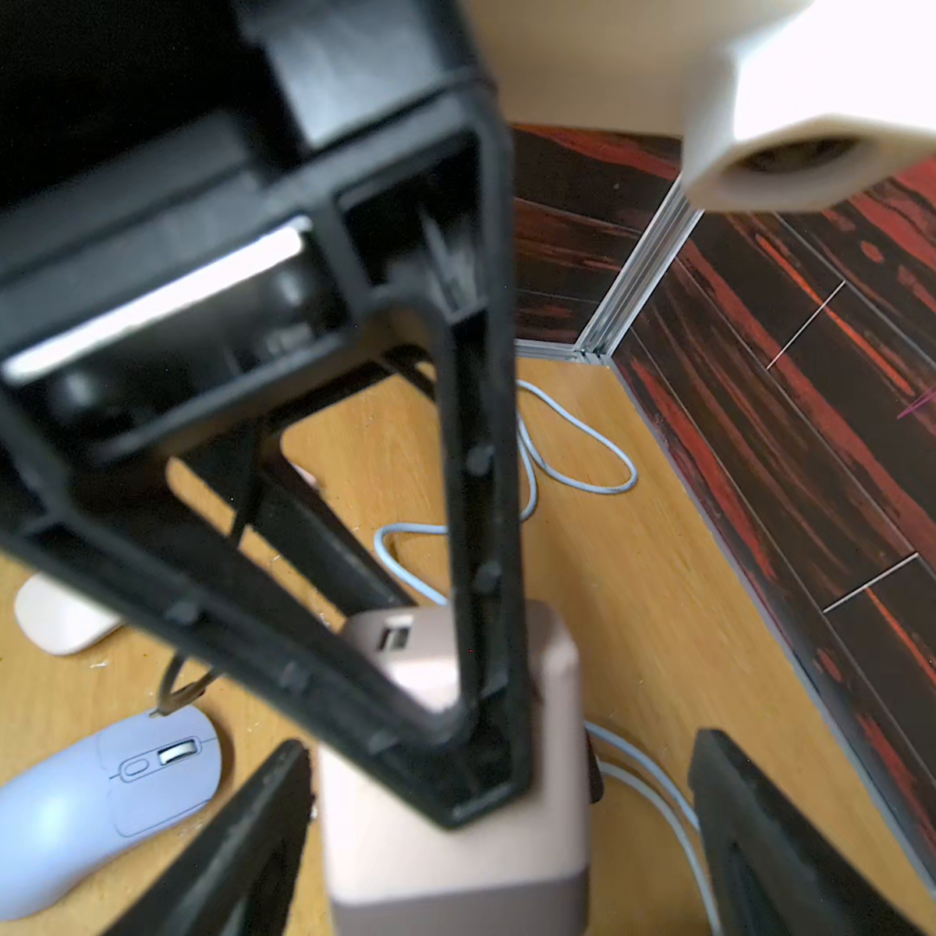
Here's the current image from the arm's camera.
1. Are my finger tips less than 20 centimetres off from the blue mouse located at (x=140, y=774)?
no
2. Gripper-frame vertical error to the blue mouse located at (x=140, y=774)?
down by 16.5 centimetres
